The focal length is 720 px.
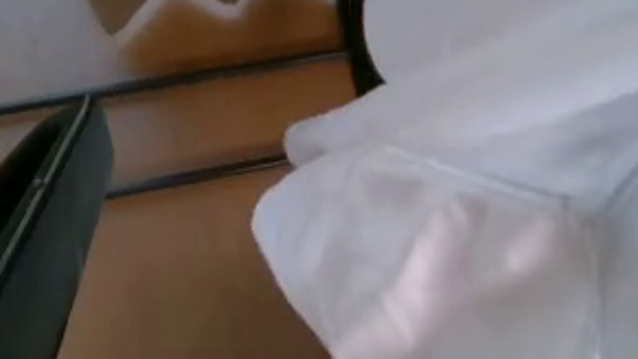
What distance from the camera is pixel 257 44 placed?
124.7 cm

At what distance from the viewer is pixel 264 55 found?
124.6 centimetres

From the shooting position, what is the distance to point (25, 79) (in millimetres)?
1187

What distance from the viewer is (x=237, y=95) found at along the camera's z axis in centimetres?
122.5

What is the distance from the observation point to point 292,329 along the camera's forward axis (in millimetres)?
1171

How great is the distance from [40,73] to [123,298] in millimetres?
399

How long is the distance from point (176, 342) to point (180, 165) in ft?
0.94

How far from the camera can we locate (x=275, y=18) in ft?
4.12

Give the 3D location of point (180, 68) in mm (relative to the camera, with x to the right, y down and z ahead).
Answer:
(-236, -190, 1224)

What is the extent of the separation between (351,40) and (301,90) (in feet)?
0.40

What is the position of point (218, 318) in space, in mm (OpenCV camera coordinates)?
(-162, 222, 1166)

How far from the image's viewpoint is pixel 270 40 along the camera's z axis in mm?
1251

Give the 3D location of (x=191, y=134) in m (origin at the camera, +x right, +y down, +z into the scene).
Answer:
(-0.213, -0.077, 1.206)

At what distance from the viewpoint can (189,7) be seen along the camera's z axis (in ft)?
4.08

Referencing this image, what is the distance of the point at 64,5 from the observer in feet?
3.99
